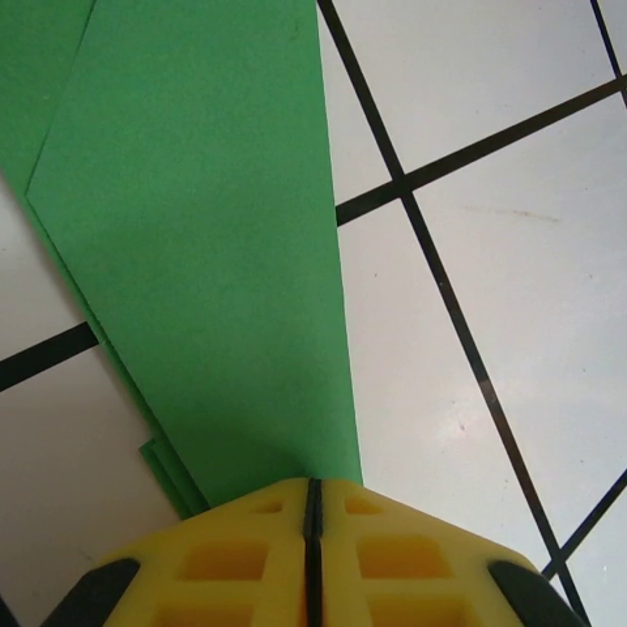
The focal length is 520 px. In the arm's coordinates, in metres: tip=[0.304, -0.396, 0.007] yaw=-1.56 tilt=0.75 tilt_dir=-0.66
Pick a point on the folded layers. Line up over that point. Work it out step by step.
Folded layers: at (197, 248)
Going straight down, the gripper lands at: (306, 501)
Offset right in the picture ≈ -0.024 m
Offset up in the picture ≈ 0.044 m
Picture right, in the arm's axes = (cos(yaw), sin(yaw)) = (cos(-1.56), sin(-1.56)) = (0.011, -1.000)
Picture up, in the arm's axes = (-sin(yaw), cos(yaw)) = (1.000, 0.011)
Move = offset right · picture right + offset up · picture up = -0.024 · (0.011, -1.000) + 0.044 · (1.000, 0.011) = (0.044, 0.024) m
Target = tip + move = (0.304, -0.396) + (0.044, 0.024) = (0.348, -0.372) m
Length of the move = √(0.044² + 0.024²) = 0.050 m
Lined up before moving (within 0.02 m)? 0.050 ≥ 0.02, so no
